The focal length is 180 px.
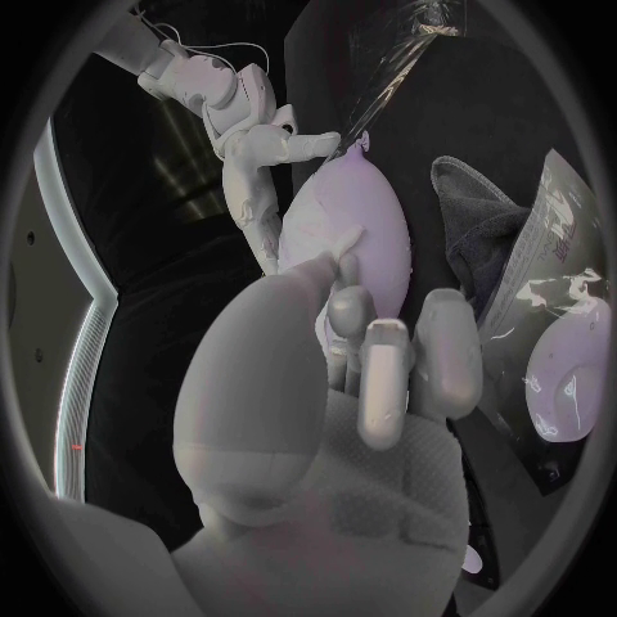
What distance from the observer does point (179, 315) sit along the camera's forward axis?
2.853 ft

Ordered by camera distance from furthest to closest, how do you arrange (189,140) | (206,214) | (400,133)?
1. (206,214)
2. (189,140)
3. (400,133)

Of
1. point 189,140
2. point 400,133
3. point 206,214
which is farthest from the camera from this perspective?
point 206,214

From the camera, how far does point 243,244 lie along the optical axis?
1.136 meters

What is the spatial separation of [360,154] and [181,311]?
1.116m

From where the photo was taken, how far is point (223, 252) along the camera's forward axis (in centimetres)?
112.1

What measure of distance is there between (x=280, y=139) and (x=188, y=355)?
904 mm

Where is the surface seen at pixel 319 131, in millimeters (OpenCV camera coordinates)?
(20, -315, 309)

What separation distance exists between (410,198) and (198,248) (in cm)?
134.5

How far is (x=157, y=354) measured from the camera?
2.459 feet

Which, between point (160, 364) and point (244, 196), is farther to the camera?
point (160, 364)

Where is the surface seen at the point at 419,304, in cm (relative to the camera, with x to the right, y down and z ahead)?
(13.2, -0.5, 18.6)

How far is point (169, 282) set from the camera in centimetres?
101.2

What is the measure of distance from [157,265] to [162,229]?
0.278 meters

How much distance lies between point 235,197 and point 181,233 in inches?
48.77

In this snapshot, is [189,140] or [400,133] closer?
[400,133]

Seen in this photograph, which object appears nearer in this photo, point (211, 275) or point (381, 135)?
point (381, 135)

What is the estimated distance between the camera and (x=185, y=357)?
744mm

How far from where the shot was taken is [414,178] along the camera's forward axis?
0.483ft

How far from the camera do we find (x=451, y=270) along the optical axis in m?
0.134

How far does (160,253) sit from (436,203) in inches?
62.03

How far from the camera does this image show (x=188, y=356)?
0.747 meters

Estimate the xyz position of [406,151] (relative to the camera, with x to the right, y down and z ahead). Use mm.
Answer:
(106, -139, 143)
